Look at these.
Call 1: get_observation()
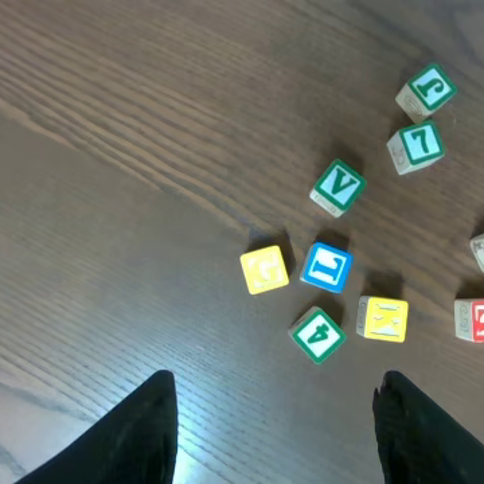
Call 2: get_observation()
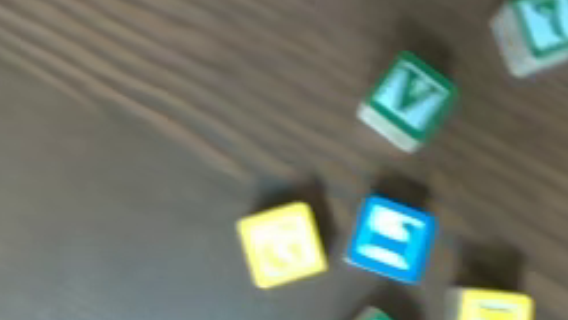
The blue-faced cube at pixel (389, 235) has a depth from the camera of 319 mm.
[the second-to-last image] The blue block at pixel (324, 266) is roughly 32 mm across.
